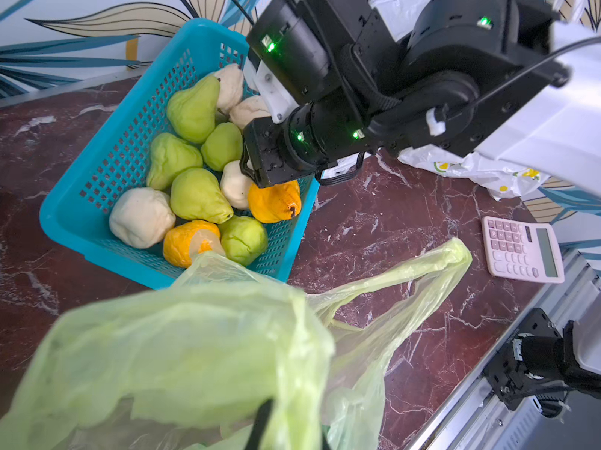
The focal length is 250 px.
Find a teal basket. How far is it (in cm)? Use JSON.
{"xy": [109, 169], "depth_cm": 31.2}
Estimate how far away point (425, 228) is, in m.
0.508
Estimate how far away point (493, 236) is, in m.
0.529
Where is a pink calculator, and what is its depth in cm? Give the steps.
Pixel: (520, 244)
Endpoints: (485, 245), (560, 255)
Size in pixels = sqrt((560 - 485)^2 + (255 - 245)^2) = 76 px
Actual size ≈ 15.7 cm
Depth = focal length * actual size / size in pixels = 250 * 15.7 / 76 = 51.6 cm
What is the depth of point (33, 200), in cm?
34.9
